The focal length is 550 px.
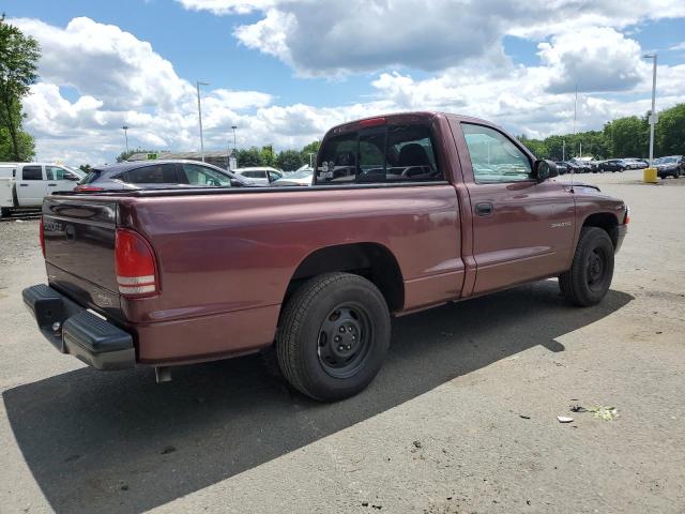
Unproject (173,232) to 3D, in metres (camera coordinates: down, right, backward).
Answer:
(-0.12, -0.85, -2.76)

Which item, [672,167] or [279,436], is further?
[672,167]

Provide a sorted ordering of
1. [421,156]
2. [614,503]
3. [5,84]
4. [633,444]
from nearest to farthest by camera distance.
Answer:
1. [614,503]
2. [633,444]
3. [421,156]
4. [5,84]

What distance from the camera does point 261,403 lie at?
3.64 metres

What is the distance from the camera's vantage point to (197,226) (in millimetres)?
2822

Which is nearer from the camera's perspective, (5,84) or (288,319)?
(288,319)

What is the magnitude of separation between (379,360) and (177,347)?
1447mm

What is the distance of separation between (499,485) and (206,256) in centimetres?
185

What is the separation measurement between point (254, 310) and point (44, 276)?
6768 millimetres

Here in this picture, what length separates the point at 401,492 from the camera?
2.62m

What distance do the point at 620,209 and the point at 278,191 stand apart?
4.30 m

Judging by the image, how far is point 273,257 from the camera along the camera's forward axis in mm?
3090

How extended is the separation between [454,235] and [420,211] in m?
0.40

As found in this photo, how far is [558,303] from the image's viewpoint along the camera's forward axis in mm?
5859

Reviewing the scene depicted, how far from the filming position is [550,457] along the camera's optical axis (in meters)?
2.87

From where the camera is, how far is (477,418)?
10.9 feet

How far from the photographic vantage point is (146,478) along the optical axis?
279 centimetres

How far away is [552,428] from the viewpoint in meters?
3.17

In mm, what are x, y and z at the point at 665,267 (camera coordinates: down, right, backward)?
(140, 4457, -7543)

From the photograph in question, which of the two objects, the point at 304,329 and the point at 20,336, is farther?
the point at 20,336

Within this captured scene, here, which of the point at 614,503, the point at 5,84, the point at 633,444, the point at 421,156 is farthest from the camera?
the point at 5,84

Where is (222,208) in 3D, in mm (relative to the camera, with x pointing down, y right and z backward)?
(-260, -643, -2918)

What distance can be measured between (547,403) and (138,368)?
3056 mm
